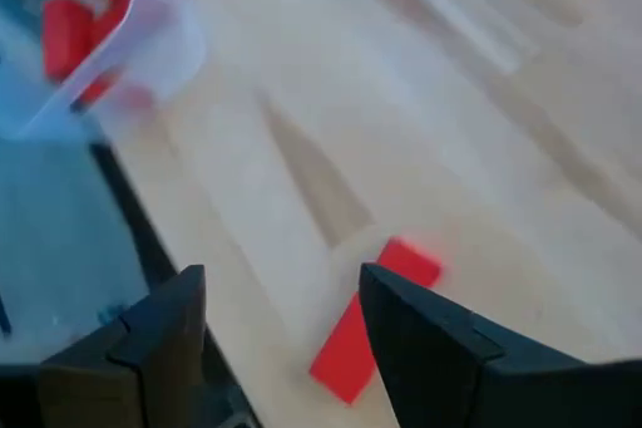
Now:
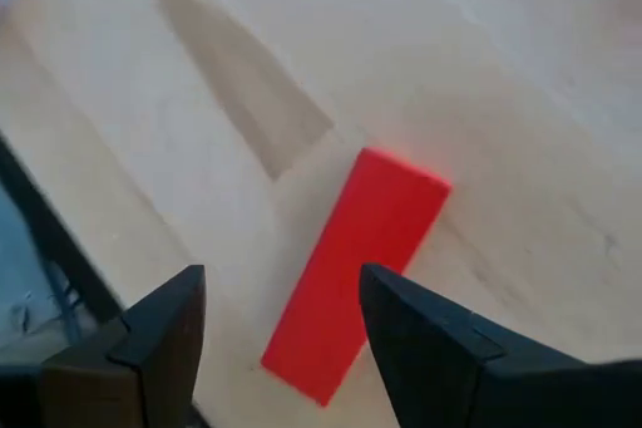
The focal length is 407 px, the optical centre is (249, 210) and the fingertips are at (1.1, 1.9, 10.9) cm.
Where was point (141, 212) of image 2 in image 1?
[232, 256]
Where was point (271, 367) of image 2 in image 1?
[315, 375]
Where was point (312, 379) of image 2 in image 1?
[345, 383]
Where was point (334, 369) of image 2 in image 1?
[360, 378]
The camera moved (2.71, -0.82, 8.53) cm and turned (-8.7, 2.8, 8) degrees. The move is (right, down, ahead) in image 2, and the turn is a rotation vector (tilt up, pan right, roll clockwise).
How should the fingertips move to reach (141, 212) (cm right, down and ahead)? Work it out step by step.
Match in image 1: (232, 256)
Lens distortion: small
Without the rotation = (232, 256) rotated by (8.7, -2.8, -8) degrees = (214, 198)
Shift in x = 214 - 141 = 73 px
Pixels from centre = 214 - 249 = -35 px
Depth = (focal length · move right - pixels from centre · move ahead) / shift = (407 · 2.71 - (-35) · 8.53) / 73 = (1102.97 - (-298.55)) / 73 = 1401.52 / 73 = 19.2 cm
Right of the camera = (x - centre x) · depth / focal length = (141 - 249) · 19.2 / 407 = -5.1 cm
Down from the camera = (y - centre y) · depth / focal length = (212 - 210) · 19.2 / 407 = 0.1 cm
From the fingertips = (right, down, depth) - fingertips = (-5.1, 0.1, 19.2) - (1.1, 1.9, 10.9) = (-6.2, -1.8, 8.3) cm
Between the fingers? no
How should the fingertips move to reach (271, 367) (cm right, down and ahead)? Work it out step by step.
Match in image 1: (315, 375)
Lens distortion: small
Without the rotation = (315, 375) rotated by (8.7, -2.8, -8) degrees = (309, 297)
Shift in y = 297 - 367 = -70 px
Pixels from centre = 297 - 210 = 87 px
Depth = (focal length · move down - pixels from centre · move ahead) / shift = (407 · (-0.82) - 87 · 8.53) / (-70) = (-333.74 - 742.11) / (-70) = -1075.85 / (-70) = 15.4 cm
Right of the camera = (x - centre x) · depth / focal length = (271 - 249) · 15.4 / 407 = 0.8 cm
Down from the camera = (y - centre y) · depth / focal length = (367 - 210) · 15.4 / 407 = 5.9 cm
From the fingertips = (right, down, depth) - fingertips = (0.8, 5.9, 15.4) - (1.1, 1.9, 10.9) = (-0.3, 4.0, 4.5) cm
Between the fingers? no
